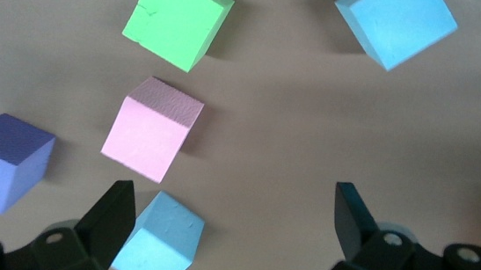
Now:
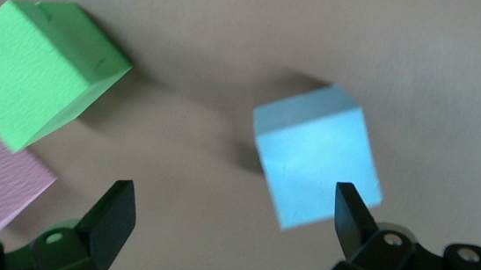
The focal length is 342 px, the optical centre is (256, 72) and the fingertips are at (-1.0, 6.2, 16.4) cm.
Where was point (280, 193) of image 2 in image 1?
[378, 43]
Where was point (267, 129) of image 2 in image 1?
[355, 0]
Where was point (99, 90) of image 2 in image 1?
[221, 19]
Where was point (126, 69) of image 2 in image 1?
[231, 2]
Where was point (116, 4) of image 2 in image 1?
out of view
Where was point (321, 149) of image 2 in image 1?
out of view
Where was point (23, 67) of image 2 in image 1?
[177, 10]
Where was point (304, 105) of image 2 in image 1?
out of view
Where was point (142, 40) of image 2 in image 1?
out of view
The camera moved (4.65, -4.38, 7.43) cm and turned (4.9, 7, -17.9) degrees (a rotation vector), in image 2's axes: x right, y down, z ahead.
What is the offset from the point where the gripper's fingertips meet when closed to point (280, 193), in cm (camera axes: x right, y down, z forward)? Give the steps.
Same point in image 1: (378, 43)
Lens distortion: small
Without the rotation = (378, 43) rotated by (-4.9, -7, 17.9) degrees = (332, 104)
Disparity in y = 104 - 193 = -89 px
Pixels from centre = 104 - 72 = 32 px
Depth = (focal length * move down - pixels from centre * move ahead) / disparity = (342 * (-4.38) - 32 * 7.43) / (-89) = (-1497.96 - 237.76) / (-89) = -1735.72 / (-89) = 19.5 cm
Right of the camera = (x - centre x) * depth / focal length = (280 - 256) * 19.5 / 342 = 1.4 cm
Down from the camera = (y - centre y) * depth / focal length = (193 - 72) * 19.5 / 342 = 6.9 cm
Offset = (right, down, depth) - fingertips = (1.4, 6.9, 19.5) - (-1.0, 6.2, 16.4) = (2.4, 0.7, 3.1) cm
Between the fingers? no
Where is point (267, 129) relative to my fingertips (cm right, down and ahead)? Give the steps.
Same point in image 1: (355, 0)
Lens distortion: small
Without the rotation = (355, 0) rotated by (-4.9, -7, 17.9) degrees = (323, 57)
Disparity in y = 57 - 129 = -72 px
Pixels from centre = 57 - 72 = -15 px
Depth = (focal length * move down - pixels from centre * move ahead) / disparity = (342 * (-4.38) - (-15) * 7.43) / (-72) = (-1497.96 - (-111.45)) / (-72) = -1386.51 / (-72) = 19.3 cm
Right of the camera = (x - centre x) * depth / focal length = (267 - 256) * 19.3 / 342 = 0.6 cm
Down from the camera = (y - centre y) * depth / focal length = (129 - 72) * 19.3 / 342 = 3.2 cm
Offset = (right, down, depth) - fingertips = (0.6, 3.2, 19.3) - (-1.0, 6.2, 16.4) = (1.6, -3.0, 2.9) cm
Between the fingers? no
